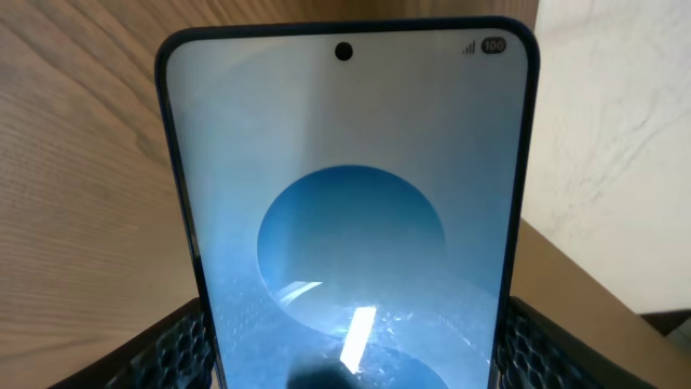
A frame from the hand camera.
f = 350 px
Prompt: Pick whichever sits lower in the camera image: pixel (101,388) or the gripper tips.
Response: pixel (101,388)

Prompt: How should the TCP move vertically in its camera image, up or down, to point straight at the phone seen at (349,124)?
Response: up

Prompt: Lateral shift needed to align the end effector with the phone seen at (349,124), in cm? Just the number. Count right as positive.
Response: 0.1

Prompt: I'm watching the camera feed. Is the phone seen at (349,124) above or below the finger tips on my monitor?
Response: above

